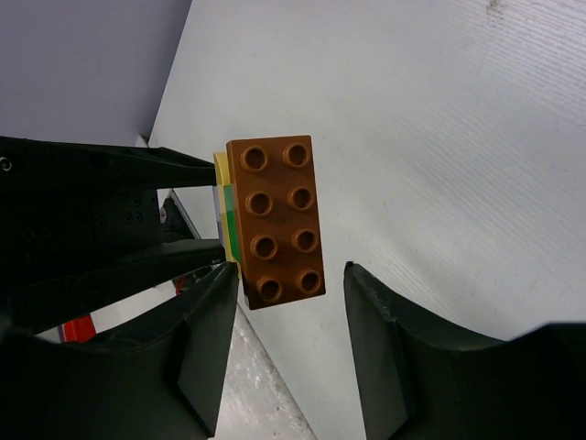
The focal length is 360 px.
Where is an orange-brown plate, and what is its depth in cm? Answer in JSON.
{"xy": [276, 220], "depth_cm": 13.4}
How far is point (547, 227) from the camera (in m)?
0.251
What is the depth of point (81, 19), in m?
0.562
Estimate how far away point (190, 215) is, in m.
0.612
